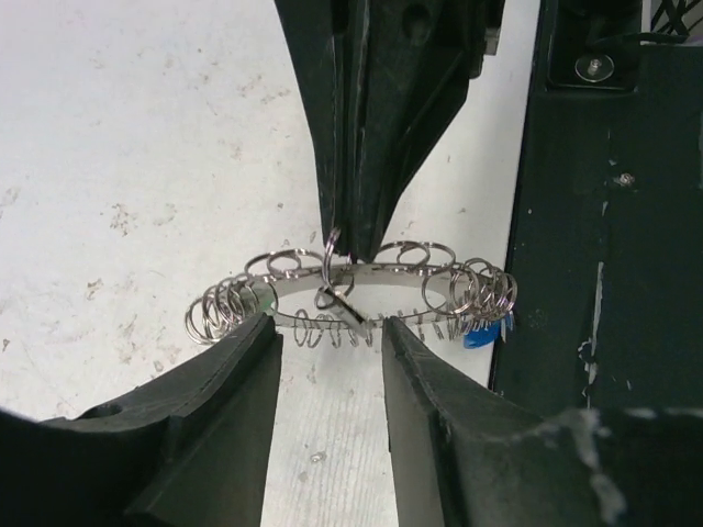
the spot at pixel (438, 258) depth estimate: 38 centimetres
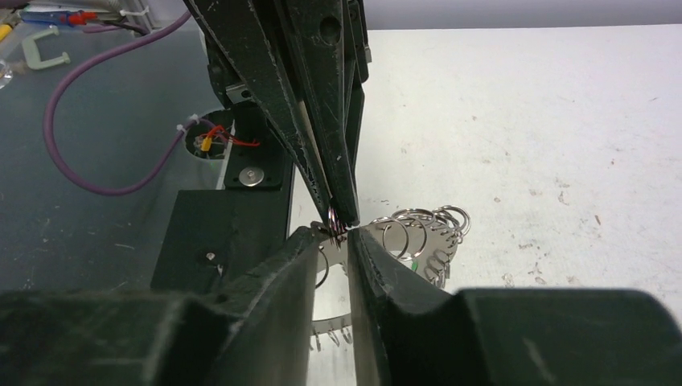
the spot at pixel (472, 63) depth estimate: 56 centimetres
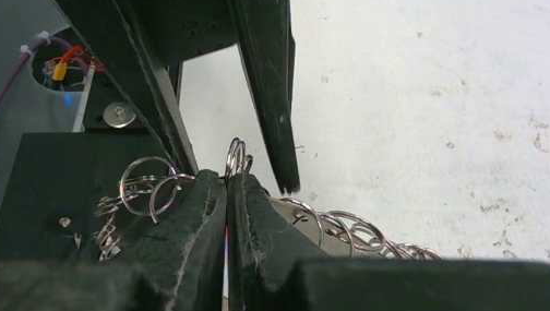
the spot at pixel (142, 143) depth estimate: 41 centimetres
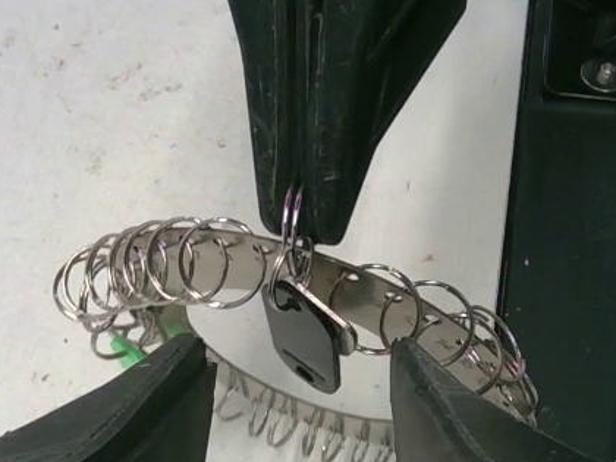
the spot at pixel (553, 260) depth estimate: 33 centimetres
